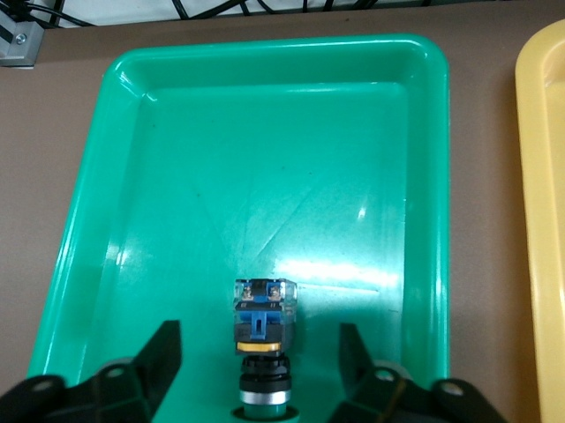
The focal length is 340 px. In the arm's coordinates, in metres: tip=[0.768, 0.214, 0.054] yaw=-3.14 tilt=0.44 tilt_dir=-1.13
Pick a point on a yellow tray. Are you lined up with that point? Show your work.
Yellow tray: at (540, 66)
Spot straight below the gripper: (271, 334)
Gap right in the image ≈ 0.159 m
Gap up in the image ≈ 0.146 m
Image right, in the arm's axes = (cos(yaw), sin(yaw)) = (cos(-3.14), sin(-3.14)) = (-1.000, -0.002)
Image up, in the arm's axes = (-sin(yaw), cos(yaw)) = (0.002, -1.000)
Move = gap right · image right + gap up · image up = 0.159 · (-1.000, -0.002) + 0.146 · (0.002, -1.000) = (-0.159, -0.146) m
Goal = tip + move = (0.768, 0.214) + (-0.159, -0.146) = (0.609, 0.068) m
Distance to move = √((-0.159)² + (-0.146)²) = 0.216 m
Lined up (within 0.02 m)? 0.216 ≥ 0.02, so no
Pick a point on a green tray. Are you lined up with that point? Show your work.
Green tray: at (287, 159)
Spot straight below the gripper: (271, 334)
Gap right in the image ≈ 0.004 m
Gap up in the image ≈ 0.116 m
Image right, in the arm's axes = (cos(yaw), sin(yaw)) = (cos(-3.14), sin(-3.14)) = (-1.000, -0.002)
Image up, in the arm's axes = (-sin(yaw), cos(yaw)) = (0.002, -1.000)
Move = gap right · image right + gap up · image up = 0.004 · (-1.000, -0.002) + 0.116 · (0.002, -1.000) = (-0.004, -0.116) m
Goal = tip + move = (0.768, 0.214) + (-0.004, -0.116) = (0.764, 0.098) m
Distance to move = √((-0.004)² + (-0.116)²) = 0.116 m
Lined up (within 0.02 m)? 0.116 ≥ 0.02, so no
